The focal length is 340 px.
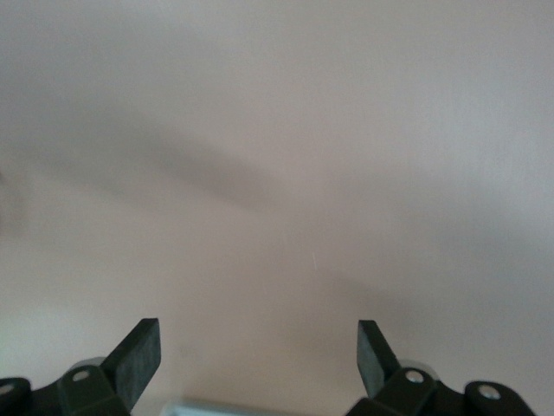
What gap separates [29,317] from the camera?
1.242 feet

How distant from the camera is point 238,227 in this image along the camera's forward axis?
320 millimetres

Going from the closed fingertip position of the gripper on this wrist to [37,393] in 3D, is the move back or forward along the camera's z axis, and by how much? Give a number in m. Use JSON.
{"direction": "back", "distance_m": 0.059}

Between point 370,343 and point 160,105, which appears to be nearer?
point 370,343

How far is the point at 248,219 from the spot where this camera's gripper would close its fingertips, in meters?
0.163

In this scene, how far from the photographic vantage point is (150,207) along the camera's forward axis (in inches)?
12.59

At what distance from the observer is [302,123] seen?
0.926ft

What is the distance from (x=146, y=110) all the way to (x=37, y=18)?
10.8 cm

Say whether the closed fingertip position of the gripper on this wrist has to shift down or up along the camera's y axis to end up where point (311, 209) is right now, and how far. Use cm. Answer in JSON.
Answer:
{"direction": "up", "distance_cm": 6.4}

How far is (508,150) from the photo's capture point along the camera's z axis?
277 mm

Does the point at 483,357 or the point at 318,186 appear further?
the point at 483,357

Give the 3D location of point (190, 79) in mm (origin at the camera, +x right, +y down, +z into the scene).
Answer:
(-74, -110, 277)

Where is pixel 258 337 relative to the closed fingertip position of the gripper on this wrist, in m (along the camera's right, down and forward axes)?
(-0.013, 0.074, 0.199)

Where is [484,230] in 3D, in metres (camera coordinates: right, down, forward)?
(0.186, 0.017, 0.303)

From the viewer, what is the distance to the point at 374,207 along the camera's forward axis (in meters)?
0.303

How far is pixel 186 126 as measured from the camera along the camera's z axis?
0.290 metres

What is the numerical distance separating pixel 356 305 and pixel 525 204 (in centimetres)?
17.8

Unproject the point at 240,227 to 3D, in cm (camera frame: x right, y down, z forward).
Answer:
(-3.8, 1.5, 32.0)

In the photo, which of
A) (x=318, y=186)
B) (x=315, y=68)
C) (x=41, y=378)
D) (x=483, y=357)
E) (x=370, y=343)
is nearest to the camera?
(x=370, y=343)

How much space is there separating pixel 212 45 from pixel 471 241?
0.929 ft

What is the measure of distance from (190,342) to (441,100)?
34.5 cm

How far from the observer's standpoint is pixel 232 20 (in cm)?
25.9

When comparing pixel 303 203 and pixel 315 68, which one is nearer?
pixel 315 68

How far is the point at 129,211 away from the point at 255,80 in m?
0.172

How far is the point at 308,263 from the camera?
1.075 ft

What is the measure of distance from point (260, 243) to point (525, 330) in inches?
11.11

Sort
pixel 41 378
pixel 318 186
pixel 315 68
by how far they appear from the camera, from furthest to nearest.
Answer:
pixel 41 378, pixel 318 186, pixel 315 68
